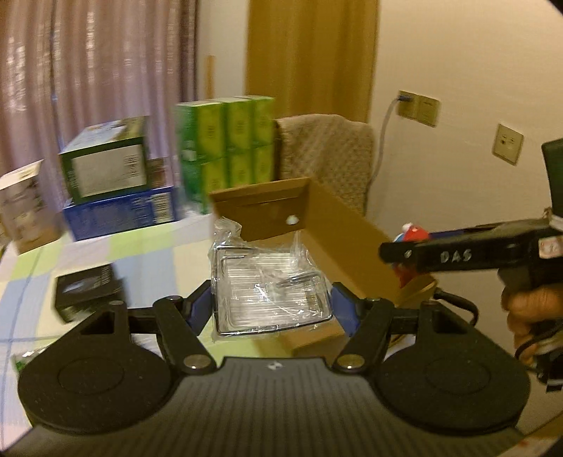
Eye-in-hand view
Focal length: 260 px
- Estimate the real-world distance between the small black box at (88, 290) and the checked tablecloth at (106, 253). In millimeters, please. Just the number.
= 157
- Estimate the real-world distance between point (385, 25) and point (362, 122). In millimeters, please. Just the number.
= 411
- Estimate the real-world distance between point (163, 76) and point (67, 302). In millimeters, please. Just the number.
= 1303
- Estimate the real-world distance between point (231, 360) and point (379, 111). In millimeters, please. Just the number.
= 1015
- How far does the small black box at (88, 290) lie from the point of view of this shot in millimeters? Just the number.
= 342
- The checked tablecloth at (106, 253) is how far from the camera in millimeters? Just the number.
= 481
